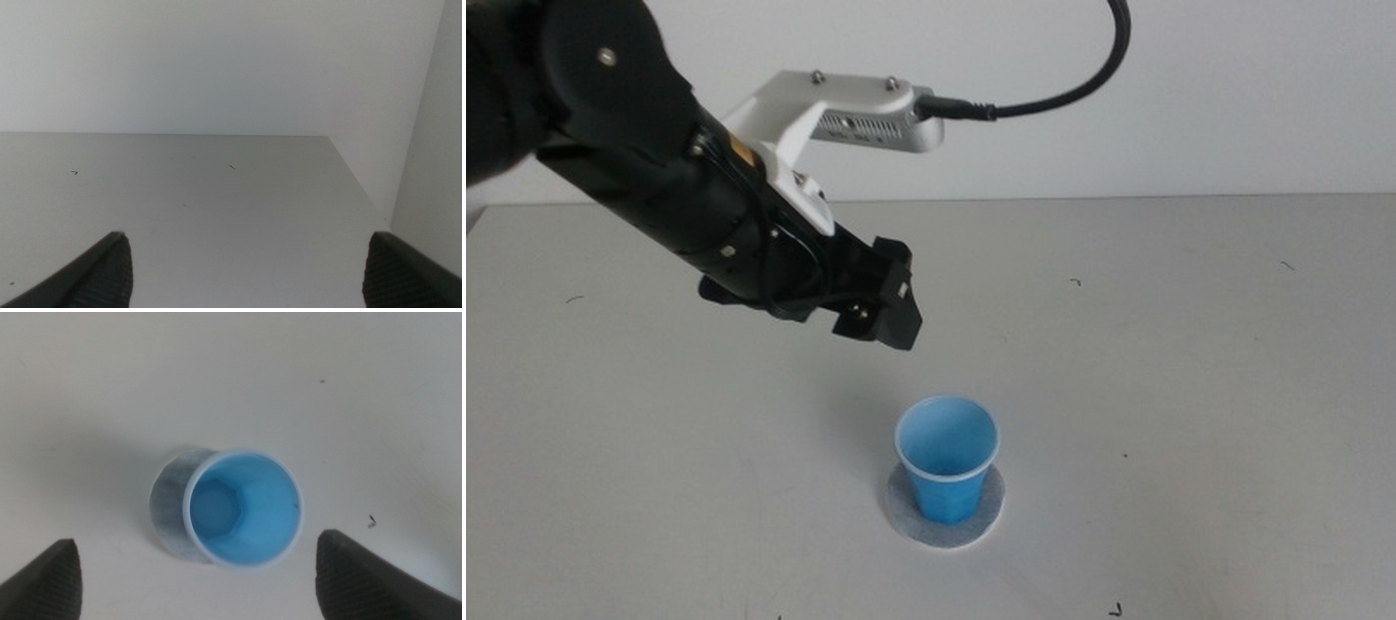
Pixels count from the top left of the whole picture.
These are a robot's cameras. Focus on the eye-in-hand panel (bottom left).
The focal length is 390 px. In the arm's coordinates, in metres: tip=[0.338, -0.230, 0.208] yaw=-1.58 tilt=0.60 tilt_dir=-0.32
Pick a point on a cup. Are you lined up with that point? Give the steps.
Cup: at (244, 508)
Going straight down, the gripper lands at: (150, 551)
Offset right in the image ~ 0.068 m
Offset up in the image ~ 0.028 m
Image right, in the arm's axes = (cos(yaw), sin(yaw)) = (cos(-1.58), sin(-1.58)) = (-0.009, -1.000)
Image up, in the arm's axes = (-sin(yaw), cos(yaw)) = (1.000, -0.009)
Move = offset right * image right + offset up * image up = 0.068 * (-0.009, -1.000) + 0.028 * (1.000, -0.009) = (0.027, -0.068) m
New position = tip + move = (0.338, -0.230) + (0.027, -0.068) = (0.365, -0.298) m
Length of the move = sqrt(0.027**2 + (-0.068)**2) = 0.073 m
Lined up (within 0.02 m)? 0.073 >= 0.02, so no
